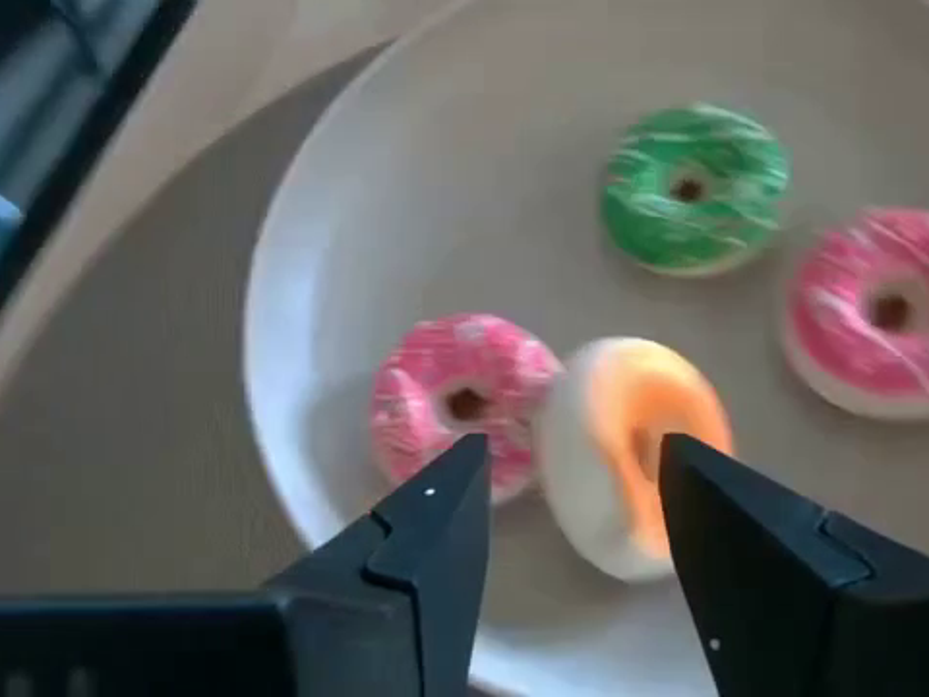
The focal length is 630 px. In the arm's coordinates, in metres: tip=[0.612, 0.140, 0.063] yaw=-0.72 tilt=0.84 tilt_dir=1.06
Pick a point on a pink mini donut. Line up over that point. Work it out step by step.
Pink mini donut: at (463, 397)
Where the gripper would land: (598, 491)
Offset right in the image ≈ -0.034 m
Offset up in the image ≈ 0.028 m
Image right, in the arm's axes = (cos(yaw), sin(yaw)) = (cos(-0.72), sin(-0.72)) = (0.752, -0.659)
Image up, in the arm's axes = (-sin(yaw), cos(yaw)) = (0.659, 0.752)
Move = offset right × image right + offset up × image up = -0.034 × (0.752, -0.659) + 0.028 × (0.659, 0.752) = (-0.007, 0.043) m
New position = tip + move = (0.612, 0.140) + (-0.007, 0.043) = (0.605, 0.183) m
Length of the move = √((-0.007)² + 0.043²) = 0.044 m
Already lined up (within 0.02 m)? 0.044 ≥ 0.02, so no
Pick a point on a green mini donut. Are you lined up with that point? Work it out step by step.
Green mini donut: at (693, 184)
Where the gripper would land: (598, 491)
Offset right in the image ≈ 0.029 m
Offset up in the image ≈ 0.087 m
Image right, in the arm's axes = (cos(yaw), sin(yaw)) = (cos(-0.72), sin(-0.72)) = (0.752, -0.659)
Image up, in the arm's axes = (-sin(yaw), cos(yaw)) = (0.659, 0.752)
Move = offset right × image right + offset up × image up = 0.029 × (0.752, -0.659) + 0.087 × (0.659, 0.752) = (0.079, 0.046) m
New position = tip + move = (0.612, 0.140) + (0.079, 0.046) = (0.691, 0.186) m
Length of the move = √(0.079² + 0.046²) = 0.091 m
Lined up (within 0.02 m)? 0.091 ≥ 0.02, so no
